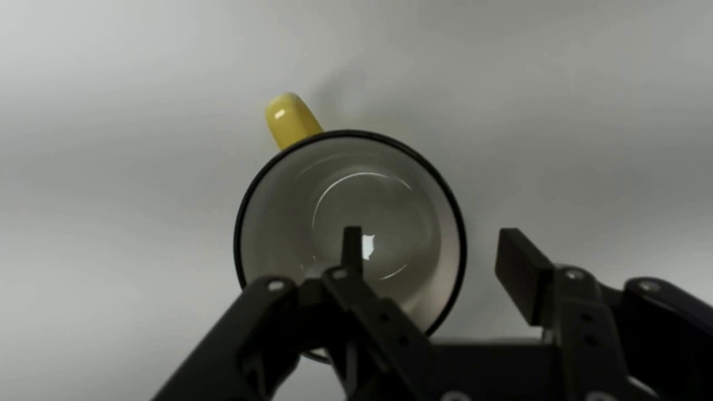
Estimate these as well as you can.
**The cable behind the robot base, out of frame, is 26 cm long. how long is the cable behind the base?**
It's 26 cm long.

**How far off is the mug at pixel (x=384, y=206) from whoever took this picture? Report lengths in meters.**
0.229 m.

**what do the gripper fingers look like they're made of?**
They look like dark plastic or coated metal, held together with screws.

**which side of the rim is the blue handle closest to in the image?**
The handle is yellow, not blue, and it sticks out from the upper left of the rim.

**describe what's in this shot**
A top-down view of an empty mug with a yellow handle and dark rim on a plain pale grey surface, with black gripper fingers at the bottom, one of them overlapping the mug.

